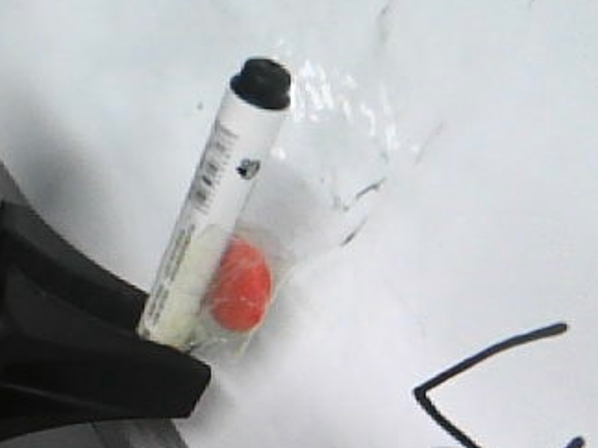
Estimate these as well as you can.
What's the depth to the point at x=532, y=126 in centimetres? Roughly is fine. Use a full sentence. The distance from the camera to the point at x=532, y=126 is 26 cm.
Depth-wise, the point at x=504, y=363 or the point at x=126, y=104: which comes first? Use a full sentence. From the camera's viewpoint, the closer of the point at x=504, y=363 and the point at x=126, y=104 is the point at x=504, y=363.
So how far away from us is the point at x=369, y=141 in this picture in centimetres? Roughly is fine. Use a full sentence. The point at x=369, y=141 has a depth from the camera of 28 cm.
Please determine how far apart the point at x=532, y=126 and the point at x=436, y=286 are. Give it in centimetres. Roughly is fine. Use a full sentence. The 3D distance between the point at x=532, y=126 and the point at x=436, y=286 comes to 5 cm.
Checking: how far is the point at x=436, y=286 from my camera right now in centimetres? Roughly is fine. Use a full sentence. In this image, the depth of the point at x=436, y=286 is roughly 27 cm.
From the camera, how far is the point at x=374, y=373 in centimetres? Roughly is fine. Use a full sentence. Seen from the camera, the point at x=374, y=373 lies at a depth of 27 cm.
